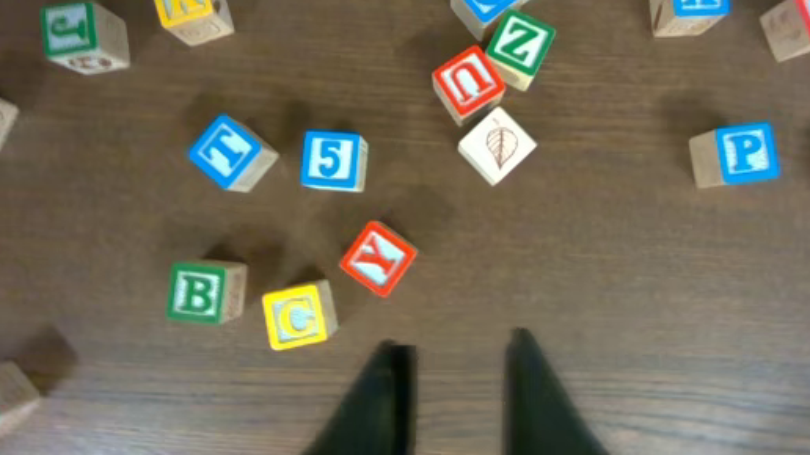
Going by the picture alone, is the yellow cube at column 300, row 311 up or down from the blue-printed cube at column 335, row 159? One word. down
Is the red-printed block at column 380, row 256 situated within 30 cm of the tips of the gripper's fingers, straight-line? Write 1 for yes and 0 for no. 1
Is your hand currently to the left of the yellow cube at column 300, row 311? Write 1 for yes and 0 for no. 0
